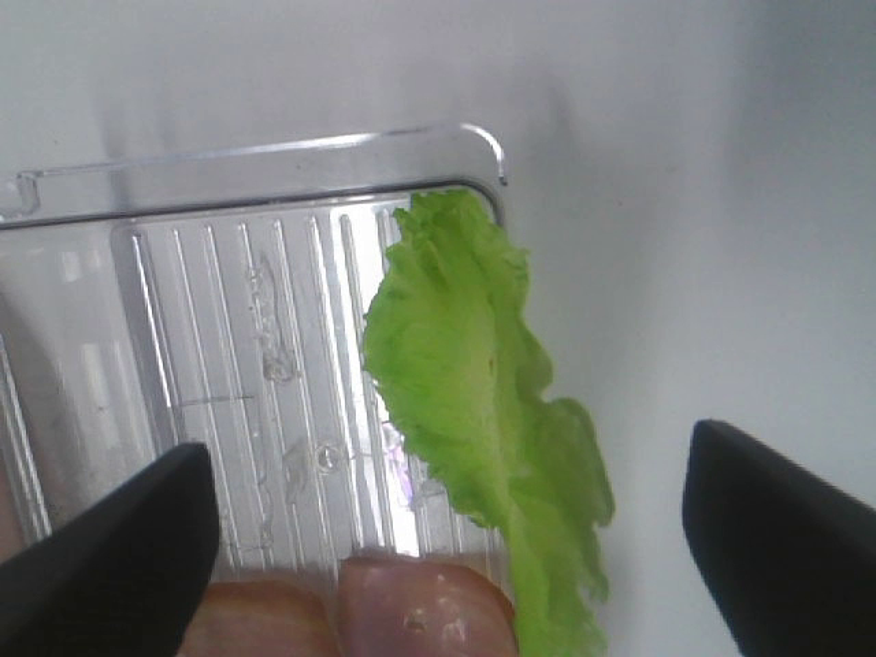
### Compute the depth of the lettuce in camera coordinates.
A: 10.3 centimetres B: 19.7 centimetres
B

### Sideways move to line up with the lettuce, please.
right: 1.1 centimetres

